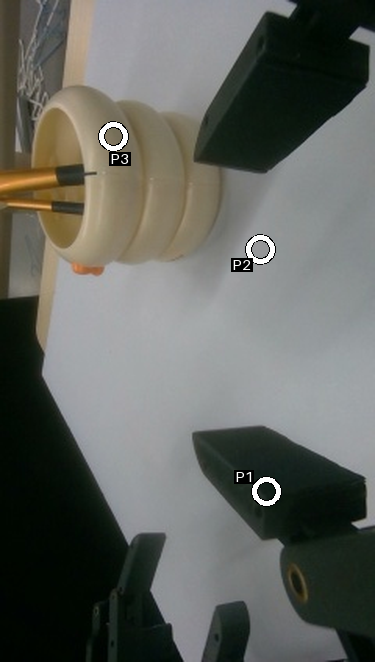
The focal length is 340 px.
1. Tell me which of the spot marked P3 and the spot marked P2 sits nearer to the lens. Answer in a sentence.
The spot marked P3 sits closer.
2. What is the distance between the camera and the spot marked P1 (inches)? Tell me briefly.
Roughly 2.6in from the viewpoint.
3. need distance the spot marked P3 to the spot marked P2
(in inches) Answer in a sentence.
That's roughly 4.3in.
